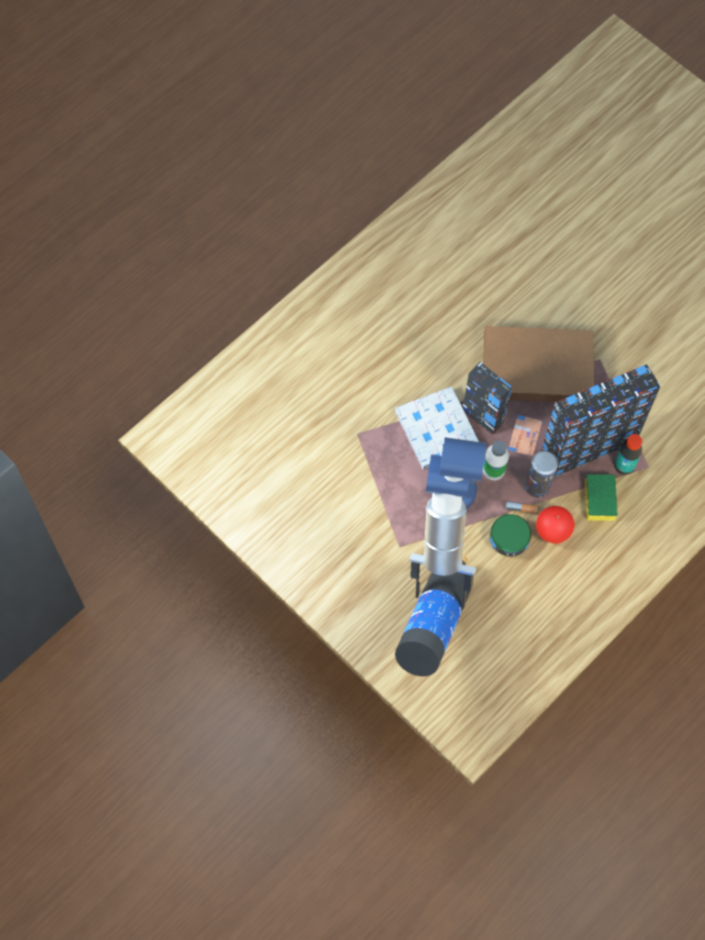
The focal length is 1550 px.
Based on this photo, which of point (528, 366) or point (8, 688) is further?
point (8, 688)

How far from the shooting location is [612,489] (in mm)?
3259

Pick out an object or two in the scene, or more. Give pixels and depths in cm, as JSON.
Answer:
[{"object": "card", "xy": [525, 435], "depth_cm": 334.1}, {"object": "battery", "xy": [521, 508], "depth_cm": 325.8}]

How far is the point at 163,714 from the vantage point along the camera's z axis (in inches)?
149.24

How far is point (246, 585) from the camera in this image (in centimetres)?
392.2

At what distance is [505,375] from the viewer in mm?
3355

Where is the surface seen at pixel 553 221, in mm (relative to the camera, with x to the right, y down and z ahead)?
(459, -568, 3555)

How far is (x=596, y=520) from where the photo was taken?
3.263 m

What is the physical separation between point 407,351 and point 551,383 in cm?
32.5

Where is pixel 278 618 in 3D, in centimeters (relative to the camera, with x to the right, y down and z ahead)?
(-18.5, 37.1, 388.9)

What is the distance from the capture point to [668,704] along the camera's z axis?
381.0 centimetres

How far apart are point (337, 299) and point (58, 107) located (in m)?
1.459

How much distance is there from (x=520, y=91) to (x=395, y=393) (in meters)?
1.523

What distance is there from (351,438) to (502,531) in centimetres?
38.8

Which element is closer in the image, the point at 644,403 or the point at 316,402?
the point at 644,403

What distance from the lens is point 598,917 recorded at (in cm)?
361.2

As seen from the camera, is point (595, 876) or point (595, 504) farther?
point (595, 876)

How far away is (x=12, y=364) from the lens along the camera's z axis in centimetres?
415.9
